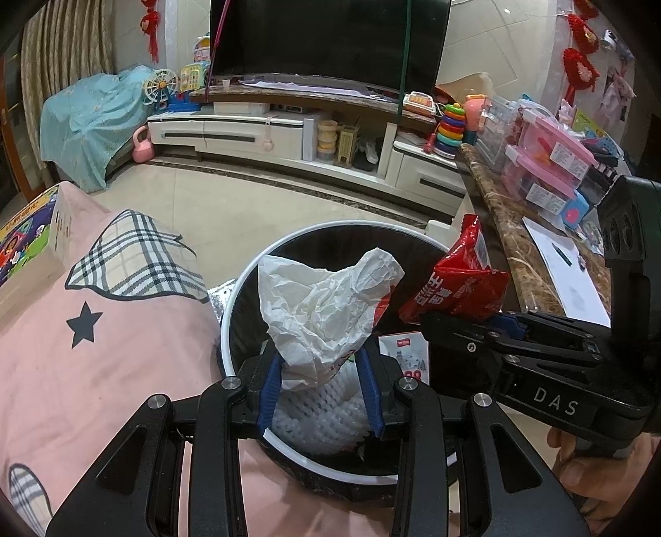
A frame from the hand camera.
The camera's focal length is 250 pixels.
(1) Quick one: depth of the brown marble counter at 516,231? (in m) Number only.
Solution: 0.343
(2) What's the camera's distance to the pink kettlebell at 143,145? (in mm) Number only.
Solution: 1287
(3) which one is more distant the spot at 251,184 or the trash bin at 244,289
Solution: spot at 251,184
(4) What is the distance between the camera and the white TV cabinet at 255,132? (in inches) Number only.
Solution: 43.0
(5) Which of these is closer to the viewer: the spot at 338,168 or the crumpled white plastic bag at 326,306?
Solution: crumpled white plastic bag at 326,306
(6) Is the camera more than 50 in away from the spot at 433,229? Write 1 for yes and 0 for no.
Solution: 0
